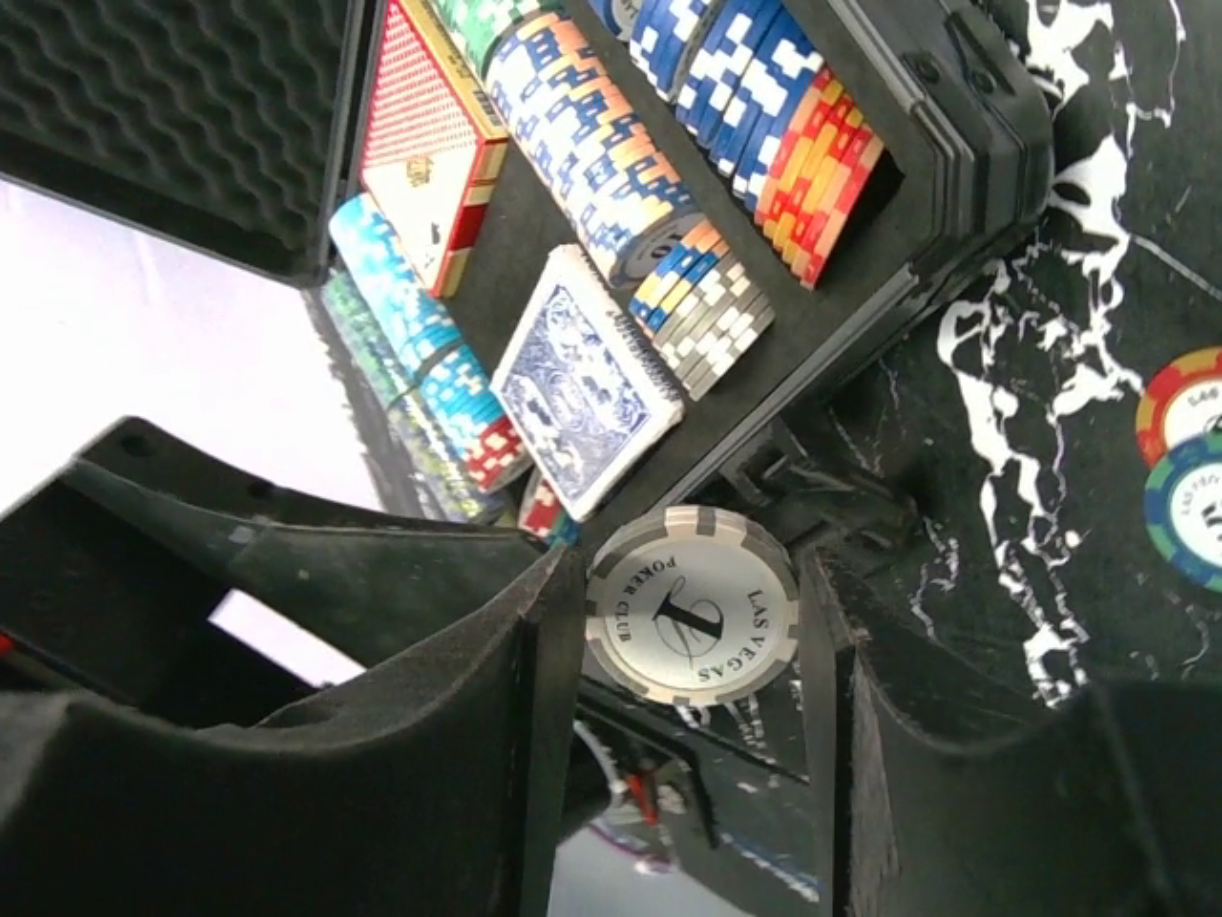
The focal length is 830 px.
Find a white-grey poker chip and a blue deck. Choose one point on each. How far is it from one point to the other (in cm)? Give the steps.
White-grey poker chip: at (695, 604), depth ~ 14.8 cm
Blue deck: at (583, 383), depth ~ 27.6 cm
Difference across the image ~ 6.8 cm
Depth difference = 27.6 - 14.8 = 12.8 cm
Total distance = sqrt(difference across the image**2 + depth difference**2) = sqrt(6.8**2 + 12.8**2) = 14.5 cm
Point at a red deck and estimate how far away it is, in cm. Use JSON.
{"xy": [426, 144], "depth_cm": 28.9}
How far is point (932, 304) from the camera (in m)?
0.215
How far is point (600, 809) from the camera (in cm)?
51.9
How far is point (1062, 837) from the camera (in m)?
0.037
